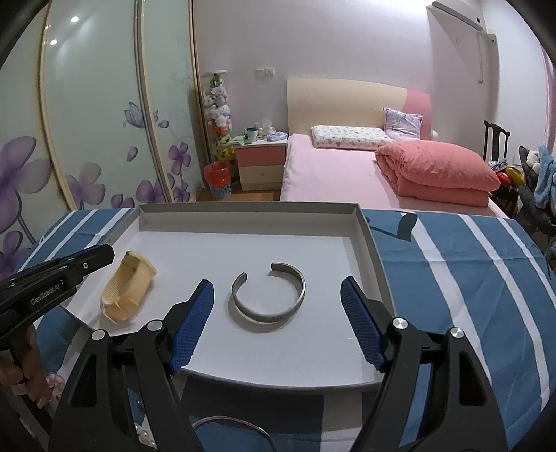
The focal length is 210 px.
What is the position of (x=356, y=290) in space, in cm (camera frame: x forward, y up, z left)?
(9.5, -3.1, -3.8)

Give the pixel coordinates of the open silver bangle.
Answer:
(269,299)

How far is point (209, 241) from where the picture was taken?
0.870 ft

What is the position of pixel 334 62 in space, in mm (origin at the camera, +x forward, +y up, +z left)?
(1525, 1522, -525)

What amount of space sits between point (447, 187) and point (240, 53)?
2034 millimetres

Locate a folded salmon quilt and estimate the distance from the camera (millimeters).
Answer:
[434,174], 797 millimeters

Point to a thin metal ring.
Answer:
(236,422)

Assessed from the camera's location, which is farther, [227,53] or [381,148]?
[227,53]

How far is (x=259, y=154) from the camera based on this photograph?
180.0 centimetres

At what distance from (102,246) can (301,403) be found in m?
0.20

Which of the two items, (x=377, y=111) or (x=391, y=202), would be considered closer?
(x=391, y=202)

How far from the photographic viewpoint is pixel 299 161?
4.433ft

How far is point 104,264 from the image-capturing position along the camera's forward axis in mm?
137

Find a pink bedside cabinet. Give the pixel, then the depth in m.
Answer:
(261, 167), 1.864 m

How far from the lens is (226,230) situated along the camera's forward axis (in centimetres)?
27.8

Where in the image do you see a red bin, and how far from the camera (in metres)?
(218, 179), 1.845 metres

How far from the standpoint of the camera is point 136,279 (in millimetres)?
172

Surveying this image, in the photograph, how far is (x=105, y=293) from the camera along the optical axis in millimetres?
158

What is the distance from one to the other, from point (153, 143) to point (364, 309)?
1.62 m

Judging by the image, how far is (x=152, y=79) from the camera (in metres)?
1.08

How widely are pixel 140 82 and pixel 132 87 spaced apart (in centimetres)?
8.4

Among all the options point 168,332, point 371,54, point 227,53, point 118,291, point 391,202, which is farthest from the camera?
point 227,53
